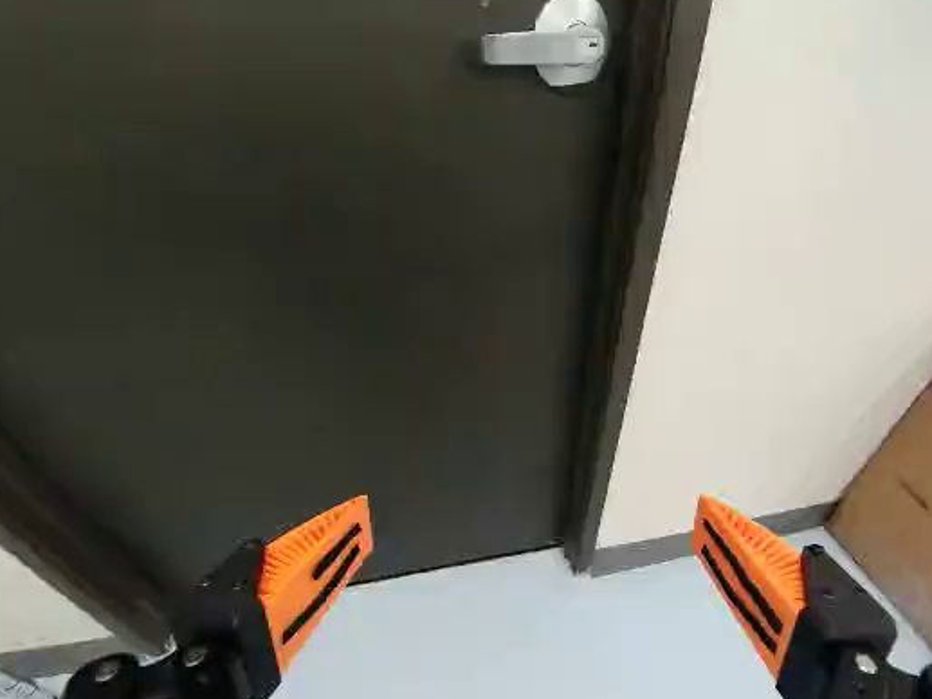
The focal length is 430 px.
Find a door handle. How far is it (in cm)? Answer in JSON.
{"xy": [565, 45], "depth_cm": 39.9}
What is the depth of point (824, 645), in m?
0.11
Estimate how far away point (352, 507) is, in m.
0.17
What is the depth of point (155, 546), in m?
0.78
